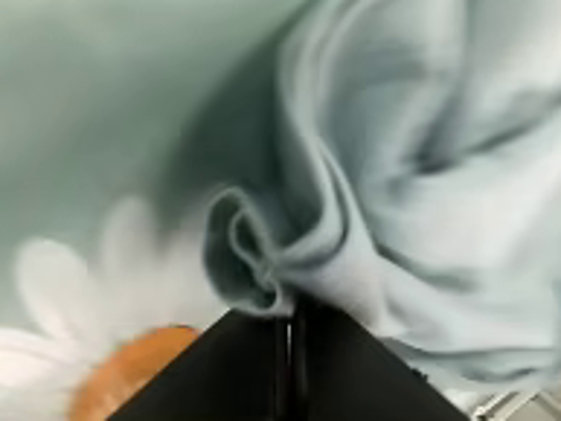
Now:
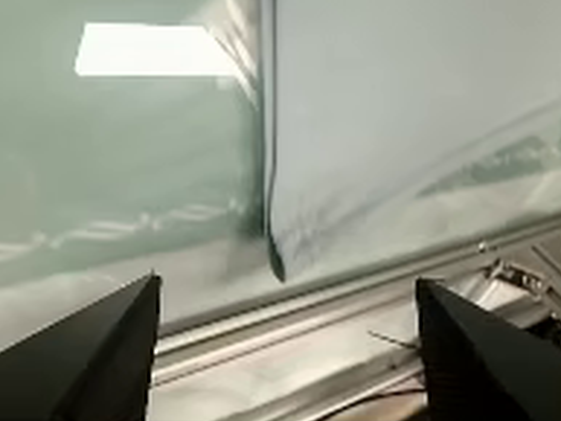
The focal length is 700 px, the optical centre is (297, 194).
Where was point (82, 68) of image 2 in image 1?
out of view
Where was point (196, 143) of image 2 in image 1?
out of view
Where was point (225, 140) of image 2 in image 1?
out of view
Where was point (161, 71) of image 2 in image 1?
out of view
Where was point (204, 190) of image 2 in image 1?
out of view
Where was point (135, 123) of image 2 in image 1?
out of view
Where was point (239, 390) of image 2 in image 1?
out of view
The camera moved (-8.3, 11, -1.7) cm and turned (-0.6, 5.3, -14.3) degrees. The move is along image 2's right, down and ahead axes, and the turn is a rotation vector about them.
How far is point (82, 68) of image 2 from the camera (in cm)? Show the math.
Same point in image 1: out of view, so can't triangulate
Depth by eye ≈ 18.6 cm
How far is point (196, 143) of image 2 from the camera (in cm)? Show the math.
Same point in image 1: out of view, so can't triangulate
Depth by eye ≈ 23.1 cm
